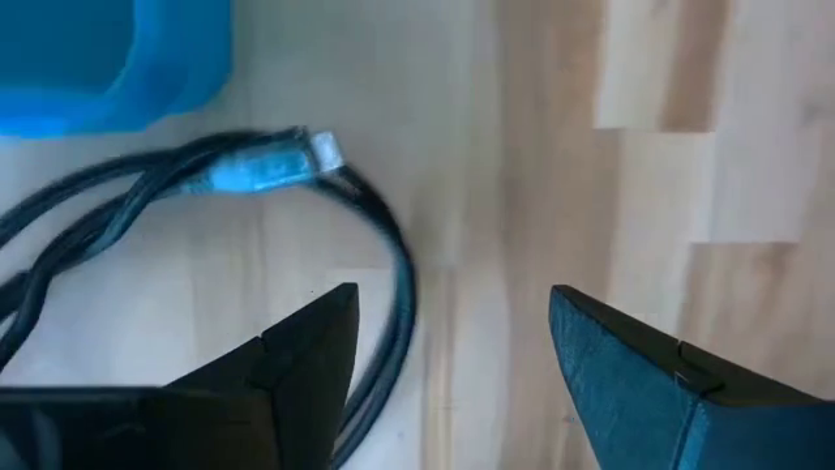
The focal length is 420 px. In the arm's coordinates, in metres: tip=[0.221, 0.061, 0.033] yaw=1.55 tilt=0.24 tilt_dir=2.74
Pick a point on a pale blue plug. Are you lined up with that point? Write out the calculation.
Pale blue plug: pixel (268, 167)
Spot straight below the gripper: (439, 277)
Gap right in the image ≈ -0.050 m
Gap up in the image ≈ 0.037 m
Image right, in the arm's axes = (cos(yaw), sin(yaw)) = (cos(1.55), sin(1.55)) = (0.021, 1.000)
Image up, in the arm's axes = (-sin(yaw), cos(yaw)) = (-1.000, 0.021)
Move = gap right · image right + gap up · image up = -0.050 · (0.021, 1.000) + 0.037 · (-1.000, 0.021) = (-0.038, -0.049) m
Goal = tip + move = (0.221, 0.061) + (-0.038, -0.049) = (0.183, 0.012) m
Length of the move = √((-0.038)² + (-0.049)²) = 0.062 m
Lined up (within 0.02 m)? 0.062 ≥ 0.02, so no
